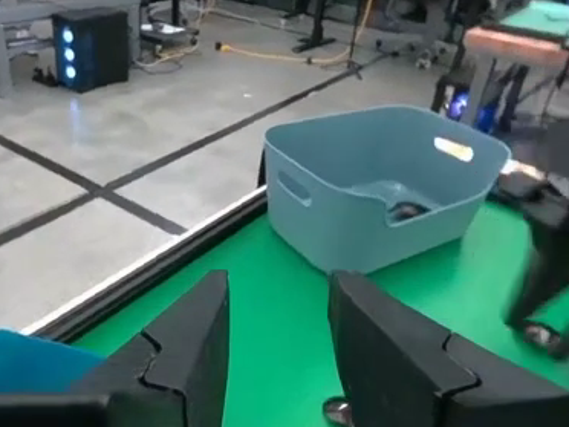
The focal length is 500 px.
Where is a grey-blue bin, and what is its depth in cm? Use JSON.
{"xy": [357, 162], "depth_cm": 68.2}
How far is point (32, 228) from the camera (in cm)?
195.9
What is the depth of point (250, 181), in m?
2.40
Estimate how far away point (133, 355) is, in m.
0.07
